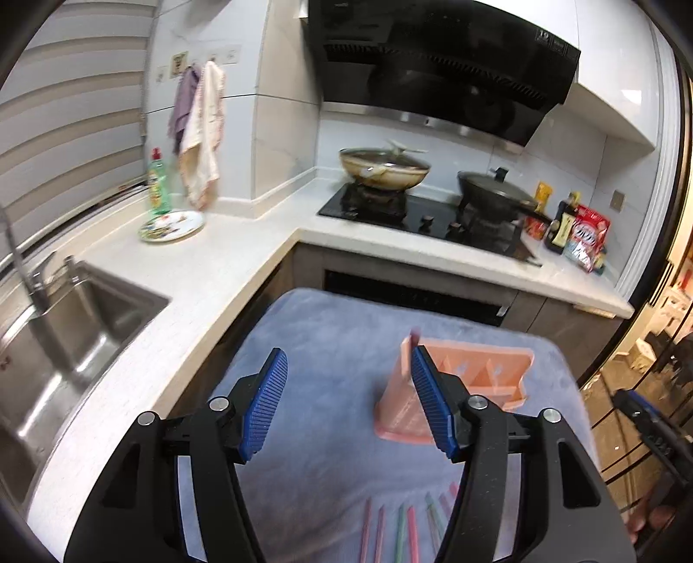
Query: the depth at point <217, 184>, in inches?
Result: About 26.7 in from the camera.
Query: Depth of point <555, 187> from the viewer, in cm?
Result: I'd estimate 95.1 cm.
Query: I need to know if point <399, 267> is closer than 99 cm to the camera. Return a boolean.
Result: True
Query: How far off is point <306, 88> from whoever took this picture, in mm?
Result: Its depth is about 793 mm.
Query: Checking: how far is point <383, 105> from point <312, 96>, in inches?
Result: Straight line: 11.3 in.
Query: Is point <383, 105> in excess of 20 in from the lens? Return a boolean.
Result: True
